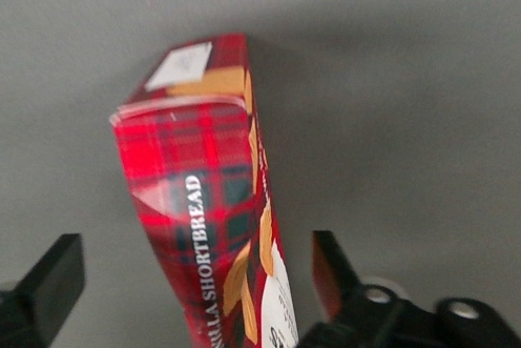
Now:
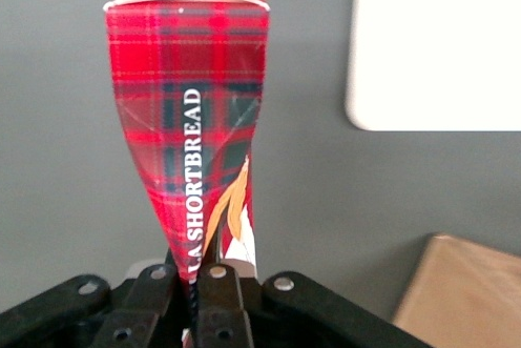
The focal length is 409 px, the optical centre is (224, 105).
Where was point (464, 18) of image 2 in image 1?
out of view
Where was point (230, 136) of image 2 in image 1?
moved
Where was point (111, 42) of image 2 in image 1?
moved
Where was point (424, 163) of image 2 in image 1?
out of view
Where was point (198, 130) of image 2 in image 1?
moved
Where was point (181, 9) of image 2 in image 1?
moved
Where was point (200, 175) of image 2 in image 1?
moved
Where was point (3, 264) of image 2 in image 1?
out of view
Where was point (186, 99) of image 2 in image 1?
moved
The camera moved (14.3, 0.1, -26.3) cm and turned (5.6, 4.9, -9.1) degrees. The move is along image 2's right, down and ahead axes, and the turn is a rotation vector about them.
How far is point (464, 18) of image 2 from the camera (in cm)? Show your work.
Match in image 1: out of view, so can't triangulate
Estimated depth ≈ 47.0 cm
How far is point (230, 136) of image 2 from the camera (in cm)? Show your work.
Match in image 1: it moved, so can't triangulate
Estimated depth ≈ 11.2 cm
